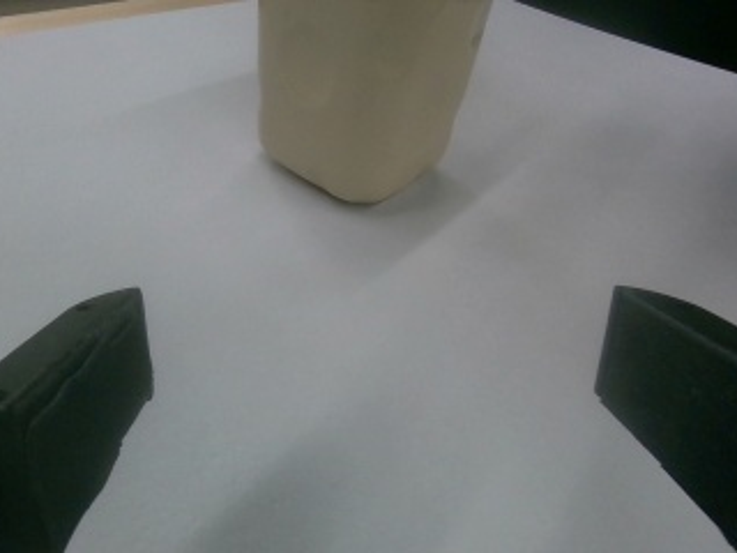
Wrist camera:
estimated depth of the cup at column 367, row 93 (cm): 20
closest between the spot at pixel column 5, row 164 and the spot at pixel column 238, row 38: spot at pixel column 5, row 164
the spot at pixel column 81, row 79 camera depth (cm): 29
